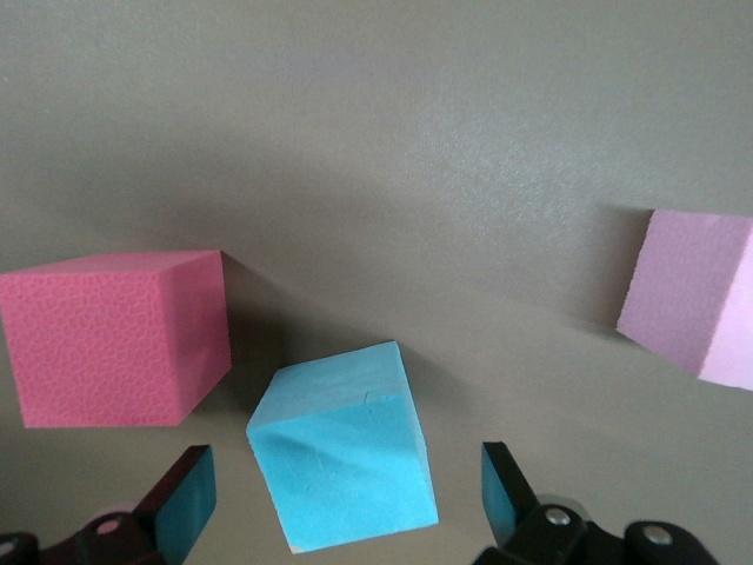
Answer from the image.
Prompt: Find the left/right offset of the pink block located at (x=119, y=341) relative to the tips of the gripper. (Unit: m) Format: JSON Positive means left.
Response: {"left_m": 0.081}

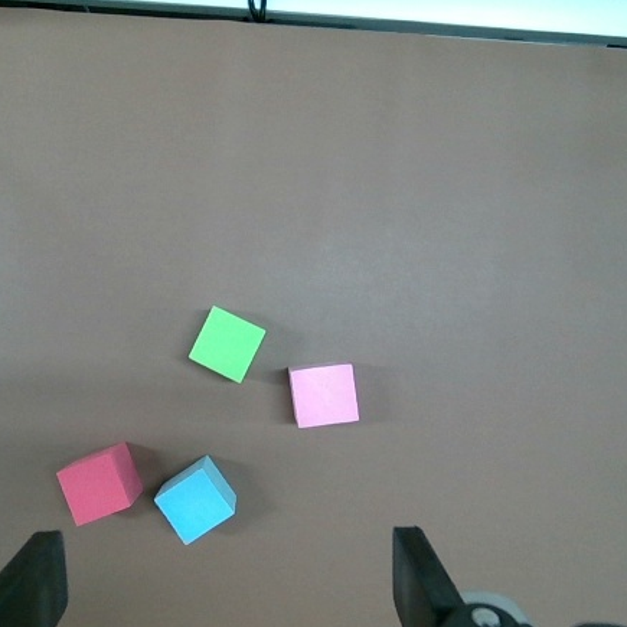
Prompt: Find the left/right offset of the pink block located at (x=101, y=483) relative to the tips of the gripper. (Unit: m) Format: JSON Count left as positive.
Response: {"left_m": 0.154}

